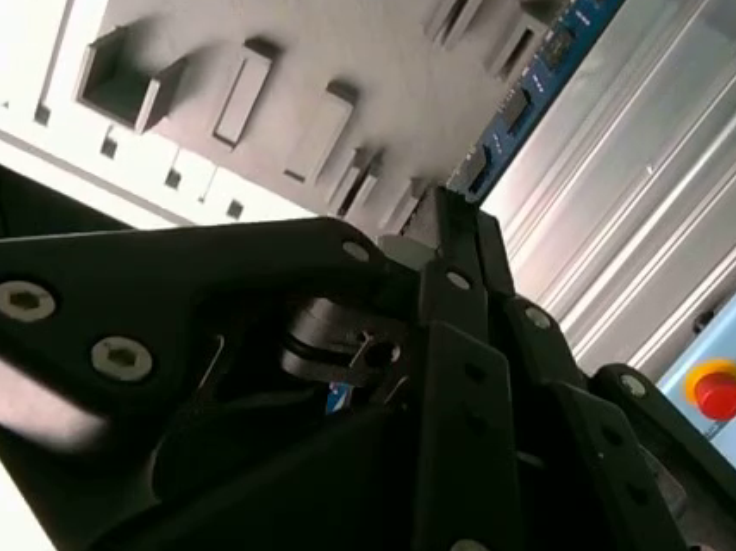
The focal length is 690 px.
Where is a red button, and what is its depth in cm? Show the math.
Location: (723, 395)
Edge pixels: (721, 372), (721, 419)
Size in pixels = 419 - 372 = 47 px
Real size: about 2.8 cm
Distance from the camera = focal length * real size / size in pixels = 690 * 2.8 / 47 = 41.1 cm
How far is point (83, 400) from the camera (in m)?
0.068
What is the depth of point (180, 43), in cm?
35.6
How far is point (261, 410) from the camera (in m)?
0.102
